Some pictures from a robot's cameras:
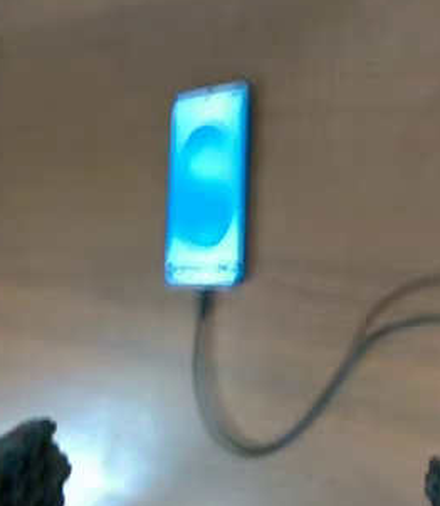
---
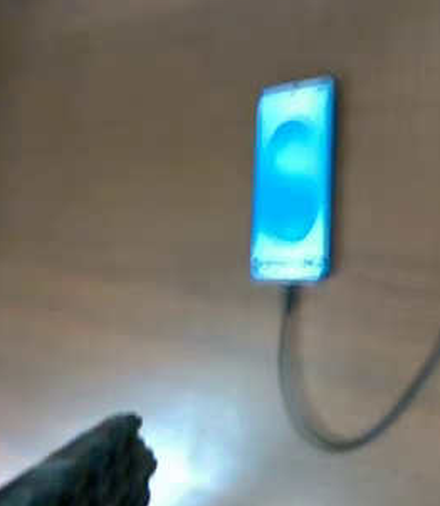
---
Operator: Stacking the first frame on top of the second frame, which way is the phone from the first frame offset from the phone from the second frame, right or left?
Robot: Left
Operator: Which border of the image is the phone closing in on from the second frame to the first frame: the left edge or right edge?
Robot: Left edge
